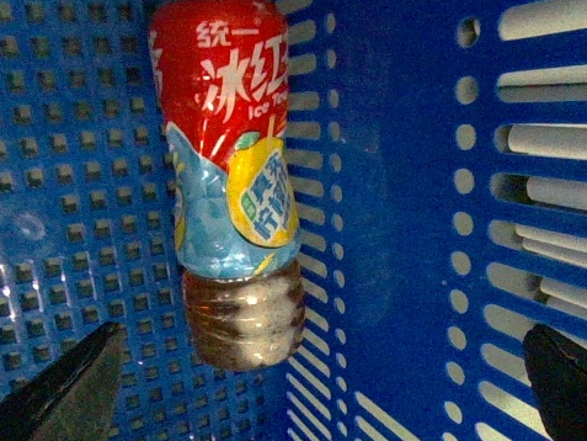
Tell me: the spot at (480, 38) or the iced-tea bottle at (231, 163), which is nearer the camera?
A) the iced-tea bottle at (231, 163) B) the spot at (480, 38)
B

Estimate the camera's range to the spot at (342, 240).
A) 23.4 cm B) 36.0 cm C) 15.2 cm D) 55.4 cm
A

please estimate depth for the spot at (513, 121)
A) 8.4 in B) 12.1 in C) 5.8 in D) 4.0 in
C

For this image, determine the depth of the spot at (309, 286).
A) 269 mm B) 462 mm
A

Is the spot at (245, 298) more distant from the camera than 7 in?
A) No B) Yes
B

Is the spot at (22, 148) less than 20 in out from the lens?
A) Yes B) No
A

